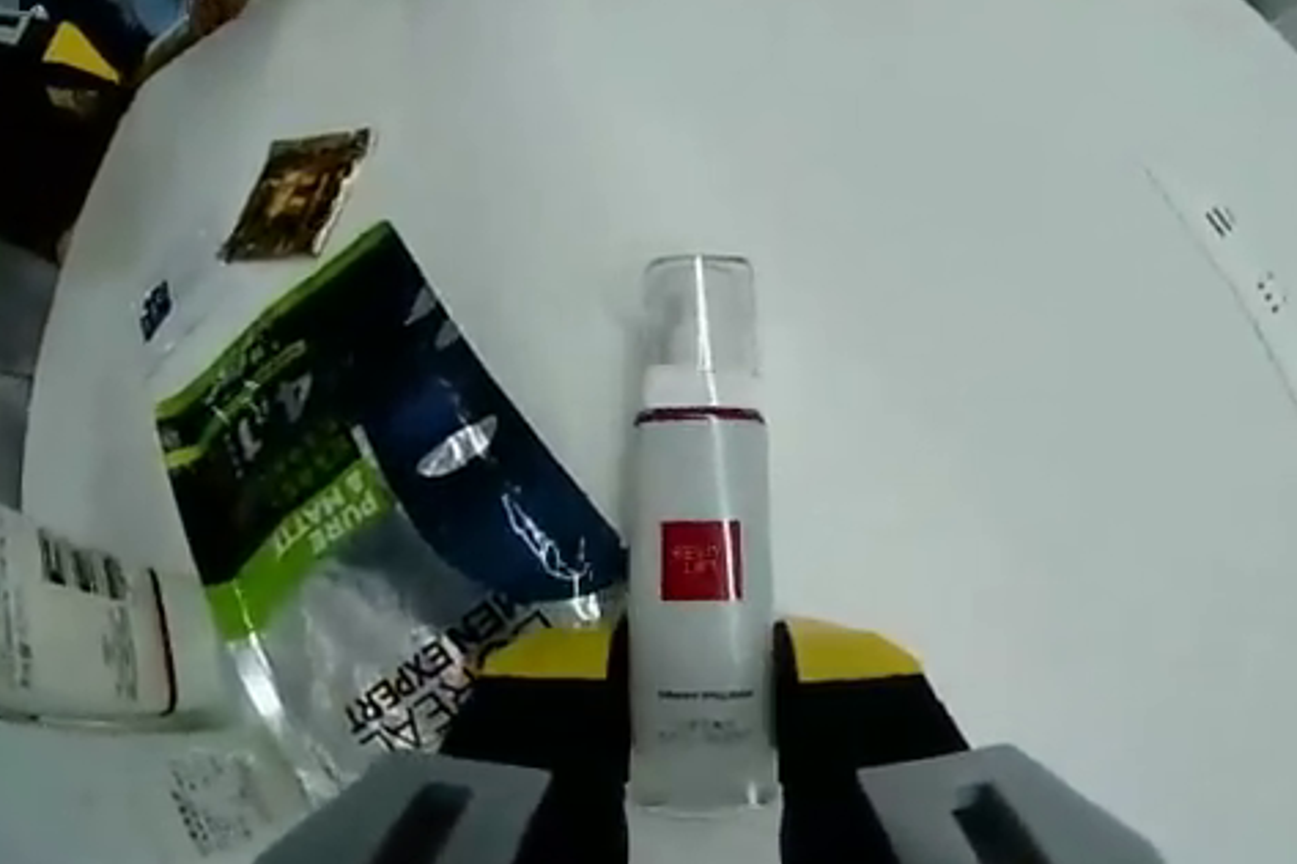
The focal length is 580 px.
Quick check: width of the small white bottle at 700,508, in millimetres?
27 millimetres.

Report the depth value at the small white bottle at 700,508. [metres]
0.112 metres.

